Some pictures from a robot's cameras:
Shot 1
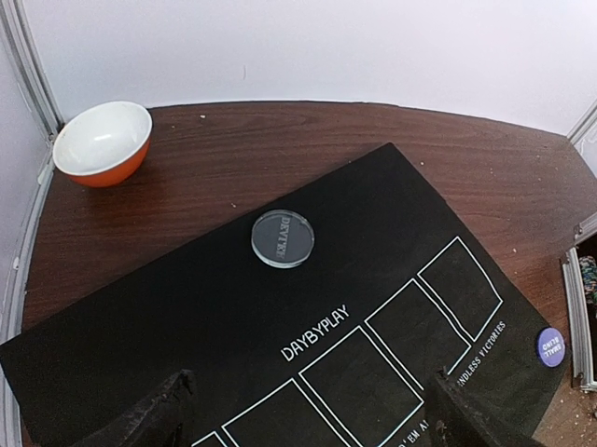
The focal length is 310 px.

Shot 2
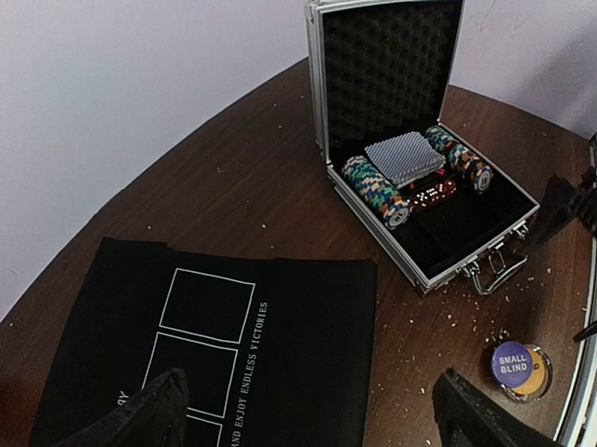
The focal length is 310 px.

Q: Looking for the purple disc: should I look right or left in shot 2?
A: Right.
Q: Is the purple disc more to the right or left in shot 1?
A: Right.
